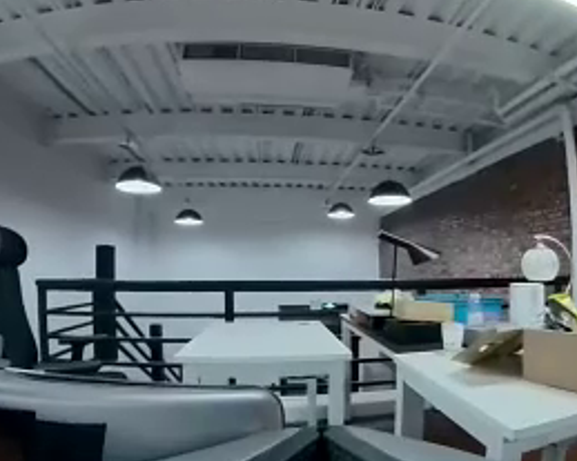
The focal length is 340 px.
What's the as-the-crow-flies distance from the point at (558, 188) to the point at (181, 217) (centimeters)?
About 493.8 centimeters.
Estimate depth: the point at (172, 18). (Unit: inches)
About 83.1 inches.
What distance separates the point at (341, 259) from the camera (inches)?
About 214.8 inches.
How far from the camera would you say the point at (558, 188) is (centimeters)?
About 262.5 centimeters.
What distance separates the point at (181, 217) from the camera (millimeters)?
About 5179 millimeters.
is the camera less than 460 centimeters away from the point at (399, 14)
Yes.
